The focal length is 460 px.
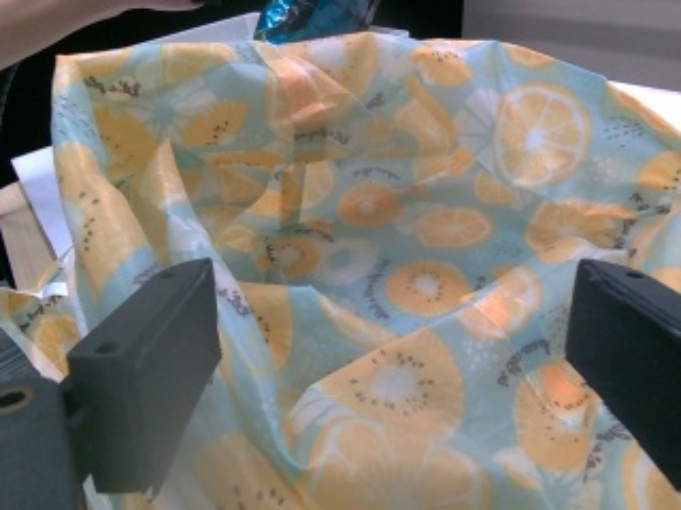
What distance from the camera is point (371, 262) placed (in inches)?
11.08

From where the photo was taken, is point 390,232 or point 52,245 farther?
point 52,245

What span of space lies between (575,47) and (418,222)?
145.8 centimetres

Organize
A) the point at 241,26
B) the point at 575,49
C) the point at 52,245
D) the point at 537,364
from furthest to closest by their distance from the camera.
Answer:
1. the point at 575,49
2. the point at 241,26
3. the point at 52,245
4. the point at 537,364

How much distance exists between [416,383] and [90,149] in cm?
13.6

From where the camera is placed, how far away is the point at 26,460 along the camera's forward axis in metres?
0.05

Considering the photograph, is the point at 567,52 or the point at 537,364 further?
the point at 567,52

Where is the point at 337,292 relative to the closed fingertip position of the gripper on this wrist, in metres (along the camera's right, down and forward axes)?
(-0.013, 0.015, 0.159)

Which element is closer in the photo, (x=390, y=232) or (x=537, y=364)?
(x=537, y=364)

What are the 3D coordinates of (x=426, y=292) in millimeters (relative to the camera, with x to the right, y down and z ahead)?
(49, 21, 262)

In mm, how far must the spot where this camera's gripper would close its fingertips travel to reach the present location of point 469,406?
75

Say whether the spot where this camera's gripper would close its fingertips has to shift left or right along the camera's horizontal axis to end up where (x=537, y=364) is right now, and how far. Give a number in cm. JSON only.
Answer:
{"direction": "right", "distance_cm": 6.3}

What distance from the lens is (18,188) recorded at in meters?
0.49

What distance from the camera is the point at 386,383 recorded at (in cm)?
15.9

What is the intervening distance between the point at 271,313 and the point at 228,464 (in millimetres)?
100

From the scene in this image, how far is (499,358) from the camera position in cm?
16.8

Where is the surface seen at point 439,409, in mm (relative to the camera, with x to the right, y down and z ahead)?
(34, 53, 159)

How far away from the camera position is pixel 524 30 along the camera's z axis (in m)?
1.47

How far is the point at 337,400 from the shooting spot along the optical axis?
0.500 feet

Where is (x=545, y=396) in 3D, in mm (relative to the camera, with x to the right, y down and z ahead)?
(76, 53, 170)

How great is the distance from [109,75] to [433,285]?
18.8 centimetres

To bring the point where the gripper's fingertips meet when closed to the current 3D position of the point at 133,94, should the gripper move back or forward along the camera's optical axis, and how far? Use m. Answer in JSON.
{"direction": "forward", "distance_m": 0.083}

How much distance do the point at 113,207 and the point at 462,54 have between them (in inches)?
7.78

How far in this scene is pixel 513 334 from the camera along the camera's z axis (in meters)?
0.17

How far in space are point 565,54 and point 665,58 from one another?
27.7cm

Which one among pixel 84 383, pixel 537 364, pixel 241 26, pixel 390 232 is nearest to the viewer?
pixel 84 383

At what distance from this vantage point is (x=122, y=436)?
0.07 metres
